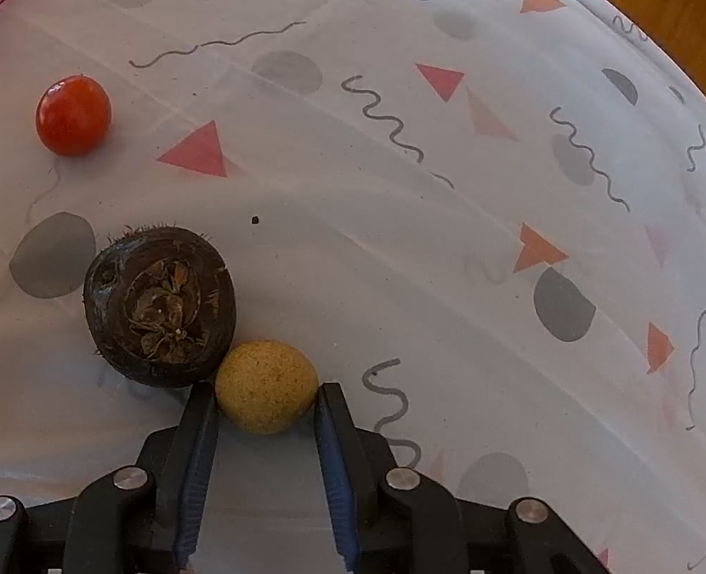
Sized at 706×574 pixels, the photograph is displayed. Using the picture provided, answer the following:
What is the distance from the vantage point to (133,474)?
7.1 centimetres

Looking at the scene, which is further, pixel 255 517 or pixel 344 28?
pixel 344 28

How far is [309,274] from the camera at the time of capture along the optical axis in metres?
0.137

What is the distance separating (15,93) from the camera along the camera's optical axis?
12.9 centimetres

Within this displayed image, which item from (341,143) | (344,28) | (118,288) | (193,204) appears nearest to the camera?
(118,288)

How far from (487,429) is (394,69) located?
15.6 cm

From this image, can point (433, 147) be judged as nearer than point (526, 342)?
No

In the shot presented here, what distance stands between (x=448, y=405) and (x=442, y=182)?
0.084 meters

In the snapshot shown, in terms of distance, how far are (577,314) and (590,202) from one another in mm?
63

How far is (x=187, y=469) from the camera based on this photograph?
0.077 m

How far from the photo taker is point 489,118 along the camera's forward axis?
0.189m

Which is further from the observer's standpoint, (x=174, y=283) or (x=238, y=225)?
(x=238, y=225)

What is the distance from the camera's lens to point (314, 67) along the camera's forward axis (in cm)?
17.3

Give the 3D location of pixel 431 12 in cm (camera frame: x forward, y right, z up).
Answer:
(21.1, 5.2, 15.3)

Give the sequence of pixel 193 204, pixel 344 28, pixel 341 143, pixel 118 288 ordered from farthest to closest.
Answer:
pixel 344 28
pixel 341 143
pixel 193 204
pixel 118 288

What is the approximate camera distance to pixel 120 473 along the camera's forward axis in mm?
71

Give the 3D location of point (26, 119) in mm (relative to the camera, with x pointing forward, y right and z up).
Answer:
(127, -125, 68)

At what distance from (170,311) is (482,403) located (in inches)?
3.96

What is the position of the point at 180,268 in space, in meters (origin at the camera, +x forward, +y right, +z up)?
(0.105, -0.044, 0.005)

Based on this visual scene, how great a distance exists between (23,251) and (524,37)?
0.272m

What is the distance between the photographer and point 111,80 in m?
0.143

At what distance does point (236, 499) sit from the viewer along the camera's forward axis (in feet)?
0.346
